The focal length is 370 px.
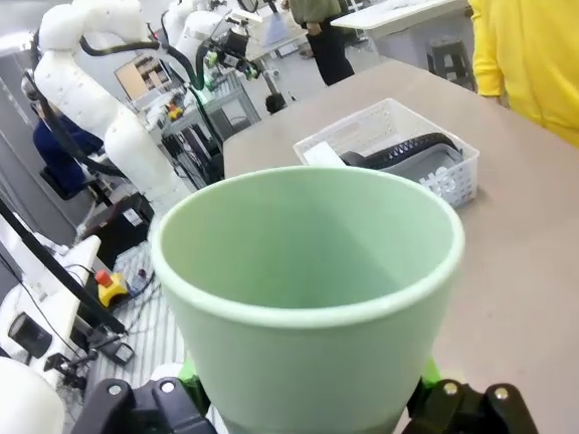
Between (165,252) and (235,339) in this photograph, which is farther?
(165,252)

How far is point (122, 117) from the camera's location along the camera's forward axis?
75.6cm

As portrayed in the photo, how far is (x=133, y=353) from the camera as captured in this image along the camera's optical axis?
2.475 ft

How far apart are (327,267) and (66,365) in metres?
0.821

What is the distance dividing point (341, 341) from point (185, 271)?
0.172 ft

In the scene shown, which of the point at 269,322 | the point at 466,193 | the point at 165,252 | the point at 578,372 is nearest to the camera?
the point at 269,322

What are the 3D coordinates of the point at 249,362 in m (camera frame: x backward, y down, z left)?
(-0.069, 0.029, 0.008)

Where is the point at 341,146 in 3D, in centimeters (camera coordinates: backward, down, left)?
(-64.8, -12.8, -9.3)

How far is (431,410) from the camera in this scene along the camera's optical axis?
0.272 feet

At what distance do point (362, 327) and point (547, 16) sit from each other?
60.1 cm

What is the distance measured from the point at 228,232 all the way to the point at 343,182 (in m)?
0.040

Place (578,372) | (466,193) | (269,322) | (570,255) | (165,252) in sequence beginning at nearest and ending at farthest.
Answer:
1. (269,322)
2. (165,252)
3. (578,372)
4. (570,255)
5. (466,193)

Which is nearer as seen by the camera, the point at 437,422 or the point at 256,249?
the point at 437,422

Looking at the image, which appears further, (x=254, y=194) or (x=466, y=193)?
(x=466, y=193)

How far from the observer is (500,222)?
394 millimetres

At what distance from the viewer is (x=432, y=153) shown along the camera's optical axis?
44.8 cm

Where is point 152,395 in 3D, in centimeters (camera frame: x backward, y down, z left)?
(-9.2, 5.2, 4.0)

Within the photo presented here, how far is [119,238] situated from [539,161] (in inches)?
80.56

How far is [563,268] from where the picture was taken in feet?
0.989

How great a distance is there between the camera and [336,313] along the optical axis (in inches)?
2.42

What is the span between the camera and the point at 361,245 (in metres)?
0.119

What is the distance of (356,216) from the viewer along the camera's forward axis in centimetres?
11.7

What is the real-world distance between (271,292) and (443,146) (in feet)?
1.288
